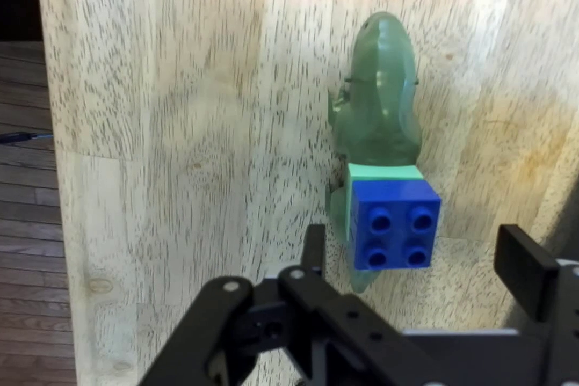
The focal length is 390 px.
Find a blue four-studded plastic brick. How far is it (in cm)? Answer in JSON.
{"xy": [396, 205], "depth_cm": 14.9}
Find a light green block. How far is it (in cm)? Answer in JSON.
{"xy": [360, 173], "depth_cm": 17.3}
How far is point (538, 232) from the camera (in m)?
0.274
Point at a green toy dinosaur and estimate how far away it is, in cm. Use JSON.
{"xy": [372, 119], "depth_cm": 17.8}
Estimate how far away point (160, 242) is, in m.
0.246
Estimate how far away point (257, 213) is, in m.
0.245
